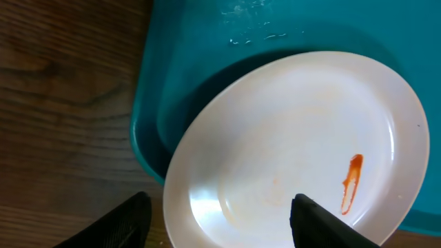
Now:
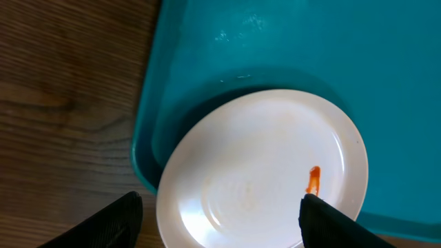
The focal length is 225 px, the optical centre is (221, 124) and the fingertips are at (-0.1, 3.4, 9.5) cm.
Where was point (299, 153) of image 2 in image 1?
[339, 138]
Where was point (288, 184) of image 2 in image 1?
[322, 176]
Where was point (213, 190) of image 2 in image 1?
[231, 181]
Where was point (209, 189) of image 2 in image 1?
[227, 179]
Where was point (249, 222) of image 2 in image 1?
[272, 217]
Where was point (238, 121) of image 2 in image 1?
[264, 97]
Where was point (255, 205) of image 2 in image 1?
[280, 200]
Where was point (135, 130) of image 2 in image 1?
[134, 107]
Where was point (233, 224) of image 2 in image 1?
[252, 219]
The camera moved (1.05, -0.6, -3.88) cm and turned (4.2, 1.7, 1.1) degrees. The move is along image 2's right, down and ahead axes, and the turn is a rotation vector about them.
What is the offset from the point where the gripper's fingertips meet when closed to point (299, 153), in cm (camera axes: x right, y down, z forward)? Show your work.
In image 1: (339, 138)
Lens distortion: small
With the camera's turn undone = (339, 138) rotated by (-4.2, -1.7, -1.1) degrees = (332, 152)
Shift in x = 332 - 299 = 33 px
Pixels from centre = 332 - 221 = 111 px
Depth = (focal length * move right - pixels from centre * move ahead) / shift = (225 * 1.05 - 111 * (-3.88)) / 33 = (236.25 - (-430.68)) / 33 = 666.93 / 33 = 20.2 cm
Right of the camera = (x - centre x) * depth / focal length = (299 - 221) * 20.2 / 225 = 7.0 cm
Down from the camera = (y - centre y) * depth / focal length = (153 - 124) * 20.2 / 225 = 2.6 cm
Offset = (right, down, depth) - fingertips = (7.0, 2.6, 20.2) - (-0.1, 3.4, 9.5) = (7.1, -0.8, 10.7) cm
Between the fingers? no
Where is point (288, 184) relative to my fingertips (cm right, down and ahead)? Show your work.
In image 1: (322, 176)
Lens distortion: small
With the camera's turn undone = (322, 176) rotated by (-4.2, -1.7, -1.1) degrees = (317, 191)
Shift in x = 317 - 288 = 29 px
Pixels from centre = 317 - 221 = 96 px
Depth = (focal length * move right - pixels from centre * move ahead) / shift = (225 * 1.05 - 96 * (-3.88)) / 29 = (236.25 - (-372.48)) / 29 = 608.73 / 29 = 21.0 cm
Right of the camera = (x - centre x) * depth / focal length = (288 - 221) * 21.0 / 225 = 6.3 cm
Down from the camera = (y - centre y) * depth / focal length = (184 - 124) * 21.0 / 225 = 5.6 cm
Offset = (right, down, depth) - fingertips = (6.3, 5.6, 21.0) - (-0.1, 3.4, 9.5) = (6.4, 2.2, 11.5) cm
Between the fingers? no
